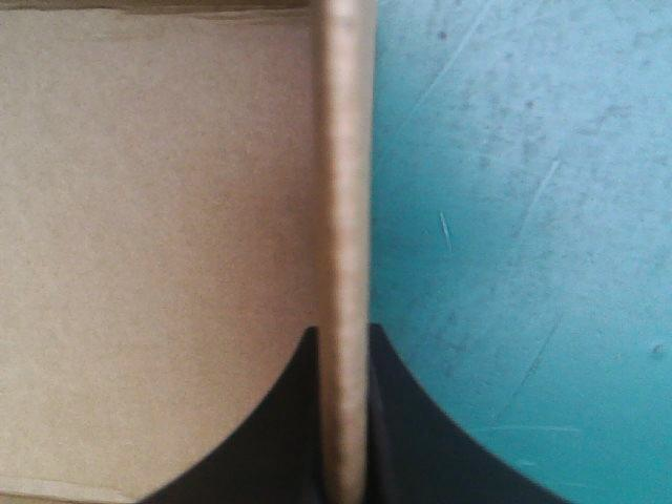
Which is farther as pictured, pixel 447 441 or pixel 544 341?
pixel 544 341

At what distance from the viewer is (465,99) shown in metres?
0.151

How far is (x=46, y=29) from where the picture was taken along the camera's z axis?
15.4 cm

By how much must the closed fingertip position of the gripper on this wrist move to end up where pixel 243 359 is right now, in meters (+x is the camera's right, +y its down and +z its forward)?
(-0.032, 0.012, 0.050)

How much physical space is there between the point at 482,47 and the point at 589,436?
5.12 inches

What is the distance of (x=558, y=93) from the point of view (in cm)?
14.8

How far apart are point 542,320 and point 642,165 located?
55mm

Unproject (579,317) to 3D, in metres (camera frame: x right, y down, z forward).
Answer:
(0.076, 0.028, 0.164)

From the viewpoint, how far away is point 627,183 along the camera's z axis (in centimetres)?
15.2

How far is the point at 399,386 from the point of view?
0.297 feet

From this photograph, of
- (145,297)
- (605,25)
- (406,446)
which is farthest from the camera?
(145,297)

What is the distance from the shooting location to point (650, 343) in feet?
0.535

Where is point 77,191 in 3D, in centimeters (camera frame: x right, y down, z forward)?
(-8.1, -1.1, 16.5)

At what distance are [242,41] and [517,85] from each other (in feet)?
0.260

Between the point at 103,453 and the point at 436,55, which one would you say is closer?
the point at 436,55

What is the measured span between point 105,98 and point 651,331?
0.181 metres

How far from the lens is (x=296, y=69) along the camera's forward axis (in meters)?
0.148

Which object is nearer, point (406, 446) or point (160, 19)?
point (406, 446)

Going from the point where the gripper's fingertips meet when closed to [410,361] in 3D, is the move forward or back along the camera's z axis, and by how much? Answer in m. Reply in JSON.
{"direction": "forward", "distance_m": 0.052}

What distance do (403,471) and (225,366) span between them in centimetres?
11.8

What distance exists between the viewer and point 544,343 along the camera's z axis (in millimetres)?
167

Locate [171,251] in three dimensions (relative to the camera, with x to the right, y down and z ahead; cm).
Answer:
(-5.2, 0.8, 16.6)

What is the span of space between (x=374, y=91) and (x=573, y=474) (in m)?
0.144

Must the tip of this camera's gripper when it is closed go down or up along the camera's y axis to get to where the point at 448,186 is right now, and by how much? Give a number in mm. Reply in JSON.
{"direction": "up", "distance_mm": 45}

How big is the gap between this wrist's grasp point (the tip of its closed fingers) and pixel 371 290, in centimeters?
5.0

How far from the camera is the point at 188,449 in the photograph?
183 mm

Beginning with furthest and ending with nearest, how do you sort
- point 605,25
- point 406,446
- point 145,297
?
point 145,297 > point 605,25 > point 406,446
